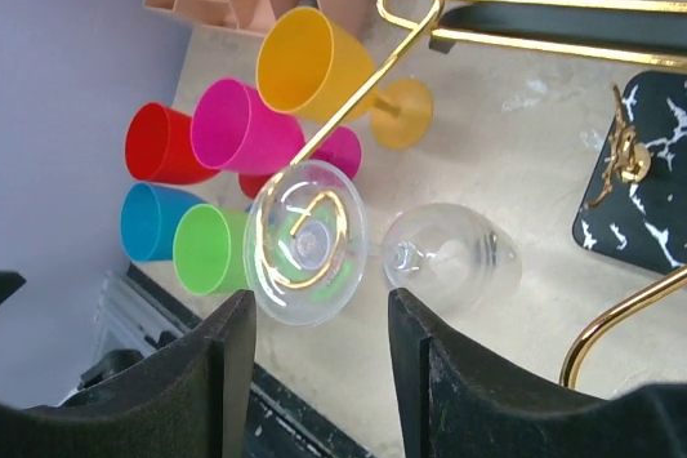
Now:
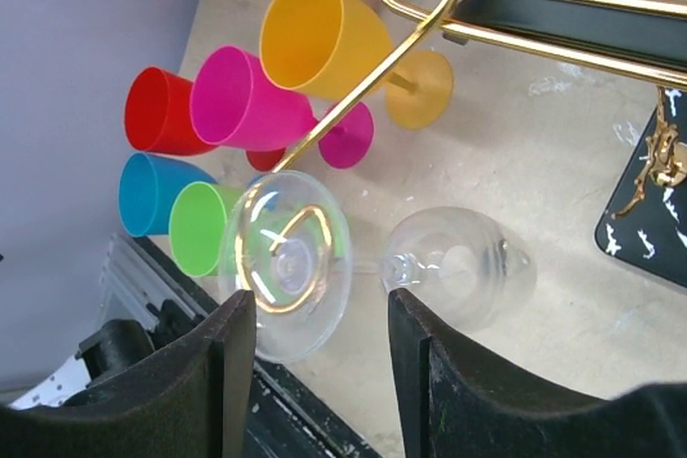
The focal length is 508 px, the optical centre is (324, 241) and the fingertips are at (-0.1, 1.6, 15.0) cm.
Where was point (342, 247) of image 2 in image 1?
[358, 227]
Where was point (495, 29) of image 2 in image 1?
[480, 31]
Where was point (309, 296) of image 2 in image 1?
[328, 270]
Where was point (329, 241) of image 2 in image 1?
[344, 224]
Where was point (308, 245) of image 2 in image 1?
[327, 226]
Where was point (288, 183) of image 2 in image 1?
[308, 170]
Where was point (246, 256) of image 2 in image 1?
[268, 239]
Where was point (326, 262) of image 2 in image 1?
[344, 240]
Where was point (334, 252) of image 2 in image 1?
[349, 233]
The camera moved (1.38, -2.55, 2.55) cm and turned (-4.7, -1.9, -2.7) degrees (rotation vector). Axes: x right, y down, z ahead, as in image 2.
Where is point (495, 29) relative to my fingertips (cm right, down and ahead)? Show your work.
In image 1: (480, 31)
Lens distortion: small
With the camera's turn undone = (480, 31) rotated by (4.7, 1.9, 2.7) degrees = (516, -14)
Parallax in y = -14 − 29 = -43 px
Pixels from centre = -14 − 241 = -255 px
Depth = (focal length × move down − pixels from centre × move ahead) ÷ parallax = (508 × (-2.55) − (-255) × 2.55) ÷ (-43) = (-1295.4 − (-650.25)) ÷ (-43) = -645.15 ÷ (-43) = 15.0 cm
Right of the camera = (x − centre x) × depth ÷ focal length = (495 − 324) × 15.0 ÷ 508 = 5.0 cm
Down from the camera = (y − centre y) × depth ÷ focal length = (29 − 241) × 15.0 ÷ 508 = -6.3 cm
Offset = (right, down, depth) − fingertips = (5.0, -6.3, 15.0) − (-0.1, 1.6, 15.0) = (5.1, -7.9, 0.0) cm
Between the fingers? no
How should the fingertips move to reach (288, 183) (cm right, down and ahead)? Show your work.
In image 1: (308, 170)
Lens distortion: small
With the camera's turn undone = (308, 170) rotated by (4.7, 1.9, 2.7) degrees = (329, 127)
Parallax in y = 127 − 183 = -56 px
Pixels from centre = 127 − 241 = -114 px
Depth = (focal length × move down − pixels from centre × move ahead) ÷ parallax = (508 × (-2.55) − (-114) × 2.55) ÷ (-56) = (-1295.4 − (-290.7)) ÷ (-56) = -1004.7 ÷ (-56) = 17.9 cm
Right of the camera = (x − centre x) × depth ÷ focal length = (288 − 324) × 17.9 ÷ 508 = -1.3 cm
Down from the camera = (y − centre y) × depth ÷ focal length = (183 − 241) × 17.9 ÷ 508 = -2.0 cm
Offset = (right, down, depth) − fingertips = (-1.3, -2.0, 17.9) − (-0.1, 1.6, 15.0) = (-1.2, -3.6, 2.9) cm
Between the fingers? no
